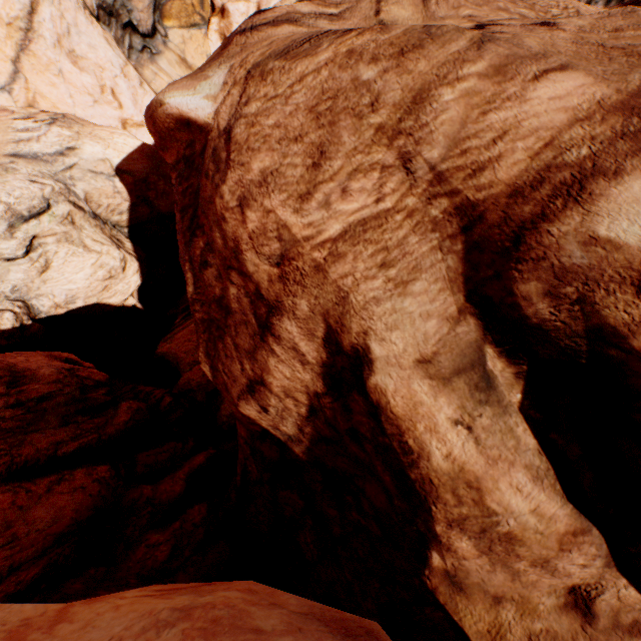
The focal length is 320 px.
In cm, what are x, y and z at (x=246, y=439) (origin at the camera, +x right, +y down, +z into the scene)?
(-187, 302, 816)

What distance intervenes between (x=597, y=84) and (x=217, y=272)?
20.9 ft

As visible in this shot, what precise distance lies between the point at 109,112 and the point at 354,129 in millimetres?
16076

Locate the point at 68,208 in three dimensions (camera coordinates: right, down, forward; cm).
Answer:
(-903, -400, 1148)

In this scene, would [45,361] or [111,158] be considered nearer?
[45,361]

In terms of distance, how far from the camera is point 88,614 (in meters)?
2.88

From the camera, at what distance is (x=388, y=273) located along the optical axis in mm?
4195

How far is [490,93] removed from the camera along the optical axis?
4008 millimetres

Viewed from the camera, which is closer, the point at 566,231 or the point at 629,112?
the point at 566,231

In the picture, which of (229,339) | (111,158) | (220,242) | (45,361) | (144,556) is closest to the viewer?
(220,242)

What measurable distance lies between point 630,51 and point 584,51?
571 millimetres

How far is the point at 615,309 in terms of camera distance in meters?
3.16

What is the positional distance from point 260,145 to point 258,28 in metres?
2.91

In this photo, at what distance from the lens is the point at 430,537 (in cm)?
428

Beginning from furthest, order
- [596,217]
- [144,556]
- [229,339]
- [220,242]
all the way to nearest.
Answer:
[144,556] → [229,339] → [220,242] → [596,217]

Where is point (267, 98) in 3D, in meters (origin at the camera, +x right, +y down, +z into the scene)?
(-0.79, -3.34, 4.82)

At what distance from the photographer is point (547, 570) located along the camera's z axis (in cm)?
408

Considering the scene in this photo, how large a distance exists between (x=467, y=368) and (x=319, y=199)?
2982mm

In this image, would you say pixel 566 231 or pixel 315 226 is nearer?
pixel 566 231

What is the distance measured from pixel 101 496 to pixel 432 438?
8.10 metres

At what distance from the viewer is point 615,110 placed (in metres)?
3.89

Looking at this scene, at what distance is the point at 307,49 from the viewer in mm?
4906

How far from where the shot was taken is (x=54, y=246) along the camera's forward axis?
1139 centimetres
